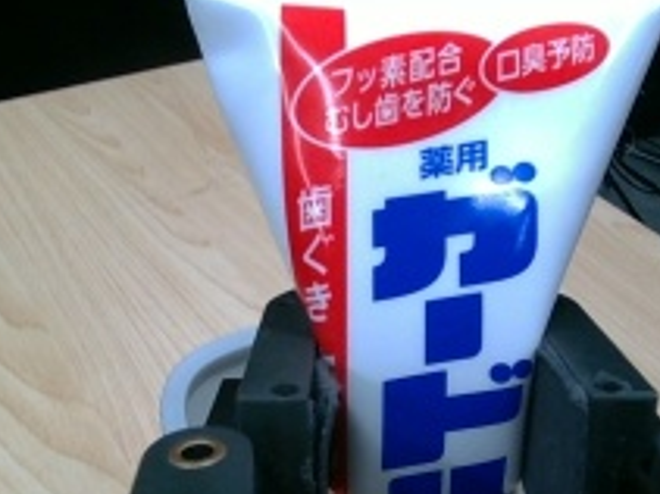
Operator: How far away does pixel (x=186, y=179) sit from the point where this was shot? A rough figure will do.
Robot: 43 cm
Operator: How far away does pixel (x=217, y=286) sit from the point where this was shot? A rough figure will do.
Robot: 36 cm
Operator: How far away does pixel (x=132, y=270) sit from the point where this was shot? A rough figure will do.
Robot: 36 cm
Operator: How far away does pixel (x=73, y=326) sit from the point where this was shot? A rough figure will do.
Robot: 33 cm
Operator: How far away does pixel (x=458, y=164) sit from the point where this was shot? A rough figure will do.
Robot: 7 cm
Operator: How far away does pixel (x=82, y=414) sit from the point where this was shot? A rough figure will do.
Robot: 29 cm
